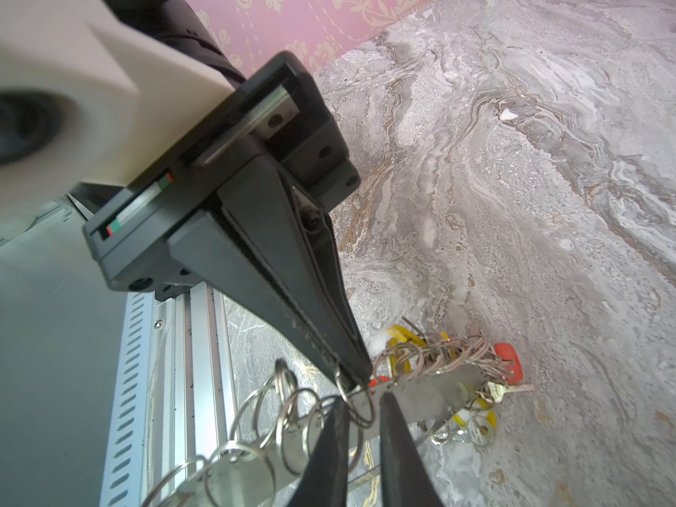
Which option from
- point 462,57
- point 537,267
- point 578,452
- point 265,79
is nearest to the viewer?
point 265,79

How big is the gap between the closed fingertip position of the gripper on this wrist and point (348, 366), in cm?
1.4

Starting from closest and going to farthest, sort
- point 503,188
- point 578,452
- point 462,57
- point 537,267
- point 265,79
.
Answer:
point 265,79 < point 578,452 < point 537,267 < point 503,188 < point 462,57

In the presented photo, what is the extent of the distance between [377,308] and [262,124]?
18.7 centimetres

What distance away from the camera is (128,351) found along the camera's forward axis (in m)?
0.344

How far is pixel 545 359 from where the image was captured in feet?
0.617

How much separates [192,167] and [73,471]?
1.112 ft

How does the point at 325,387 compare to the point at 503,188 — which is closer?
the point at 325,387

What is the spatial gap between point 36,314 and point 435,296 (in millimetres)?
560

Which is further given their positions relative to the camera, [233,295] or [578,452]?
[578,452]

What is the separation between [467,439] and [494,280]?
0.371 ft

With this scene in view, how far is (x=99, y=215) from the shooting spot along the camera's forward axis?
0.115 metres

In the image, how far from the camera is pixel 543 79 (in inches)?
12.86

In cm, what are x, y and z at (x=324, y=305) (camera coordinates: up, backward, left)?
(-1.7, -10.2, 0.4)

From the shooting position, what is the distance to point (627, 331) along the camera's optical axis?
177 millimetres

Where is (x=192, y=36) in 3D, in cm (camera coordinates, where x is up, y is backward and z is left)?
(9.7, -14.0, 6.8)

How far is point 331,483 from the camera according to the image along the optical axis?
62 millimetres

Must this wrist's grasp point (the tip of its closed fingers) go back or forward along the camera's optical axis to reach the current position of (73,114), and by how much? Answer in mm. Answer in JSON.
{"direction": "back", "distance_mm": 38}

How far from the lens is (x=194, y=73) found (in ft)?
0.284

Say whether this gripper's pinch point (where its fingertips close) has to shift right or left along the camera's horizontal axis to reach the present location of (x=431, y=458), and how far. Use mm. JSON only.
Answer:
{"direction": "right", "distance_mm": 55}

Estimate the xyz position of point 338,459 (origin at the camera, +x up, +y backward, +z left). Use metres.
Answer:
(-0.046, -0.069, -0.001)

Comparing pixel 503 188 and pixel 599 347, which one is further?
pixel 503 188

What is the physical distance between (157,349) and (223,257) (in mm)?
291

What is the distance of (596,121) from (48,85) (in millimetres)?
396

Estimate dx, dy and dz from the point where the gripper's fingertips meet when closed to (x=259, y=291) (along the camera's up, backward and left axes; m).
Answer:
(0.036, -0.006, 0.034)

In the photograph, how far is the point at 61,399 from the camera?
0.342 metres

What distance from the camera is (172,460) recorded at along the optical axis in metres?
0.258
